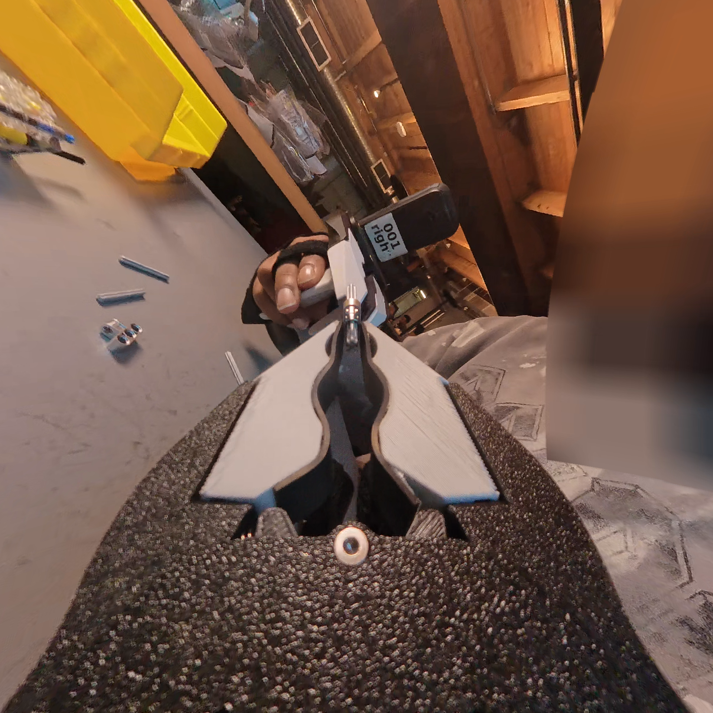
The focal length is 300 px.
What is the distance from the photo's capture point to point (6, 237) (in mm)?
153

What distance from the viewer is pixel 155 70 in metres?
0.261

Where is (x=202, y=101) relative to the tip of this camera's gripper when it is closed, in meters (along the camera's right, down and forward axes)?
(-0.219, -0.349, 0.274)

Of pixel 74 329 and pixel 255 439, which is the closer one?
pixel 255 439

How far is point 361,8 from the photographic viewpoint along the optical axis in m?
4.108

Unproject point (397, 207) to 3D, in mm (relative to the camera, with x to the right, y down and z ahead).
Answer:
(36, -131, 263)

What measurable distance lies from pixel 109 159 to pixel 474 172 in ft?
14.813

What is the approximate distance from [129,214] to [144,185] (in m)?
0.097

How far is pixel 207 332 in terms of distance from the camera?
0.258 m

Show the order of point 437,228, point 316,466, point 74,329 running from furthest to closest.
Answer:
point 437,228, point 74,329, point 316,466

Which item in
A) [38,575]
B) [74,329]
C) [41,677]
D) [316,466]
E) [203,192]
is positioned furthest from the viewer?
[203,192]

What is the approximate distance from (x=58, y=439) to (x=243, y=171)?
0.620 metres

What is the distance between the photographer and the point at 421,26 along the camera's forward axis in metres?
3.103

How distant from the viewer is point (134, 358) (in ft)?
0.575

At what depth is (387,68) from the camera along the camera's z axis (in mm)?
4504

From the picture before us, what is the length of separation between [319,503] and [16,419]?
0.403ft

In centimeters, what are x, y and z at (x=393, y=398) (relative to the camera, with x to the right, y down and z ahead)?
(1.1, 1.3, 9.0)

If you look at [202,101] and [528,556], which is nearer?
[528,556]

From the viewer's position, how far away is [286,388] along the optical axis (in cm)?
9.4

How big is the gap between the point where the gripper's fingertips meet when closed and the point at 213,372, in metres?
0.138

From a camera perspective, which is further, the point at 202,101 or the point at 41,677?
the point at 202,101

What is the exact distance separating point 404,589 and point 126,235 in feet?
1.017

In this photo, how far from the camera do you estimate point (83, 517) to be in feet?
0.362

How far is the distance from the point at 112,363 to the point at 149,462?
5.9 centimetres

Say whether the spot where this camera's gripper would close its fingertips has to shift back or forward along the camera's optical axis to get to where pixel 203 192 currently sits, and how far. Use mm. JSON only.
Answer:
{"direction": "forward", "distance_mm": 364}

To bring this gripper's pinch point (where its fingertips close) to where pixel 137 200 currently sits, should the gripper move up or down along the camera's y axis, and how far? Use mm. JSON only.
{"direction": "up", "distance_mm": 141}

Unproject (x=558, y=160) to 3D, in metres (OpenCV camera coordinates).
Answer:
(2.329, -2.264, 3.451)
